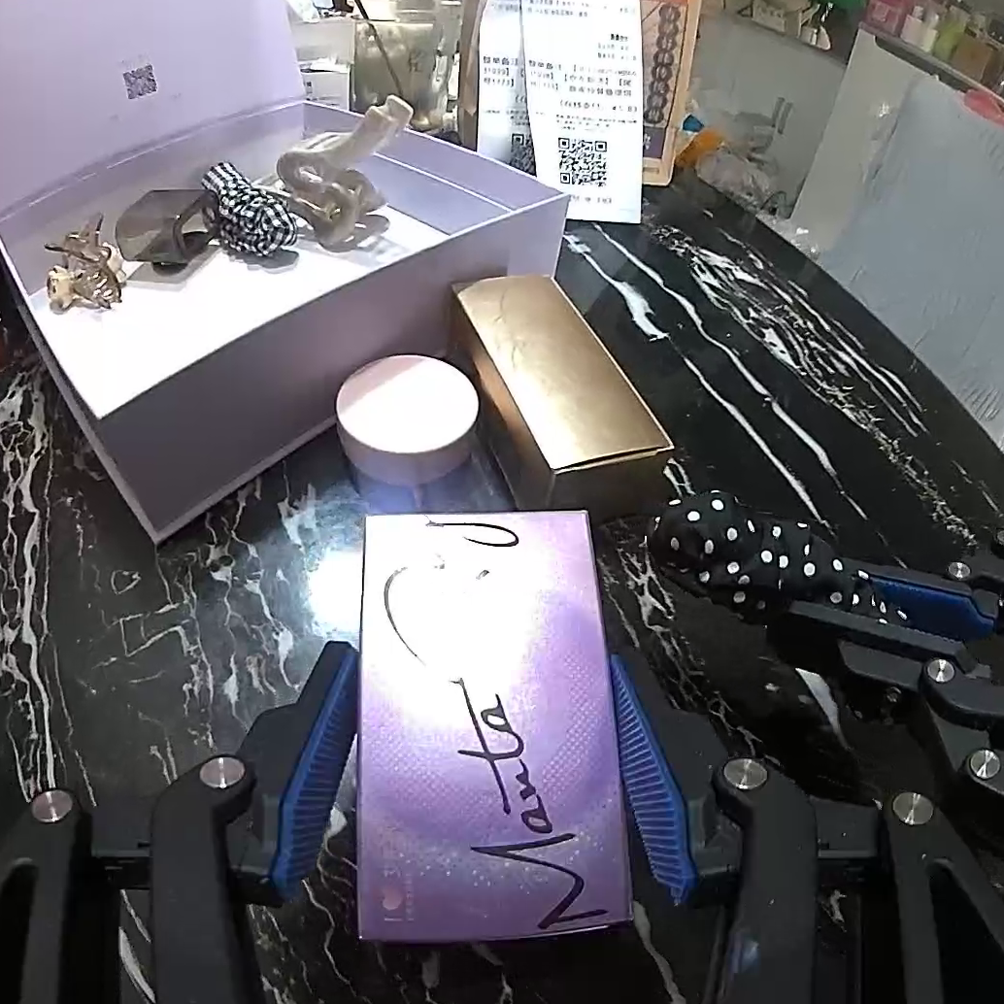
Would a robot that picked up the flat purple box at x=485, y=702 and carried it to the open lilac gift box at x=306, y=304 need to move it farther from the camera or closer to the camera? Farther
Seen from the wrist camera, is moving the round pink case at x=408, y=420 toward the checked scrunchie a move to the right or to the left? Left
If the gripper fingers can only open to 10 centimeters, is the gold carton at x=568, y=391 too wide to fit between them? No
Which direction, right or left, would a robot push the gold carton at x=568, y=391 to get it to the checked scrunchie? Left
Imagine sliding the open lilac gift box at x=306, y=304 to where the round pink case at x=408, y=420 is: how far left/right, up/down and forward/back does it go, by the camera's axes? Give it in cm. 3 centimeters to the right, then 4 centimeters down, then 2 centimeters forward
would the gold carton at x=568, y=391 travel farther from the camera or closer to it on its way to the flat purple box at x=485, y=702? Closer
